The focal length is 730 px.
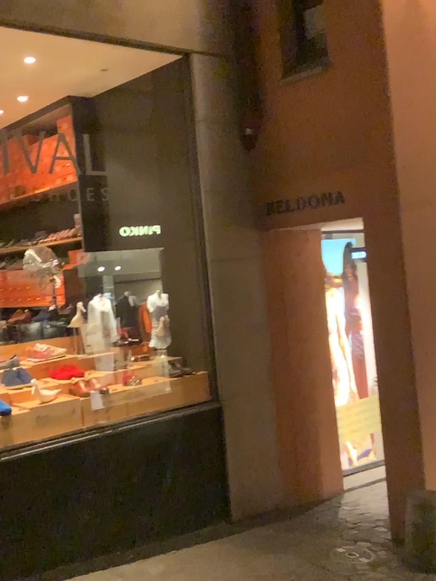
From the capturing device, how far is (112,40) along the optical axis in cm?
468

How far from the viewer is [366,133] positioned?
15.7 ft

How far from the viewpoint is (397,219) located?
187 inches

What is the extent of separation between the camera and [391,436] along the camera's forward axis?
486 centimetres

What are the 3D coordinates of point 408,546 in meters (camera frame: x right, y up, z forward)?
(1.15, -1.54, 4.52)

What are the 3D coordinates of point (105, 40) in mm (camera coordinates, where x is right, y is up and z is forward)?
(-728, 1617, 4650)

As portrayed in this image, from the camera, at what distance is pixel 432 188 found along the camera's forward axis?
16.0 feet

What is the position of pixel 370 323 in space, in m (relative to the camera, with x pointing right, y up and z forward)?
(1.01, -0.21, 4.89)

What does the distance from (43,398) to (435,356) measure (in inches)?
98.7

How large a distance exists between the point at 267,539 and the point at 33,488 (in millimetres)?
1566

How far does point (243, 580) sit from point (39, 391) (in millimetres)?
1656

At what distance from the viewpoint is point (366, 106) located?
4.77 m

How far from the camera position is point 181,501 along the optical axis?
5011mm

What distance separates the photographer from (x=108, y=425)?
15.5ft

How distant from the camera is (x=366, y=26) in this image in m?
4.81
